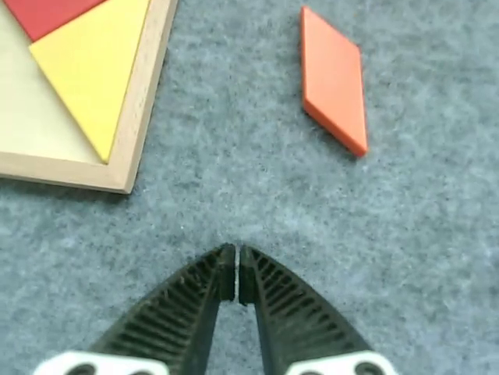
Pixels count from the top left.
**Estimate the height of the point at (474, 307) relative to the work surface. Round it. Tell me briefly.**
Its height is 0.00 m.

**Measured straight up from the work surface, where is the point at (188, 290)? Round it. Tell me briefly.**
Its height is 0.04 m.

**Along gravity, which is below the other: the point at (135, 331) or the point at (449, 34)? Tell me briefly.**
It's the point at (449, 34).

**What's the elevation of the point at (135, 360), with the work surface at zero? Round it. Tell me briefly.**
It's 0.07 m up.

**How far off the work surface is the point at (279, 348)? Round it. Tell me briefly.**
It's 0.06 m up.

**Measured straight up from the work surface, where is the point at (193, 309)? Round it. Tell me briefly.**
Its height is 0.05 m.

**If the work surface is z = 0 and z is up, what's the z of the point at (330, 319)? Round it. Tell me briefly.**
Its height is 0.05 m.

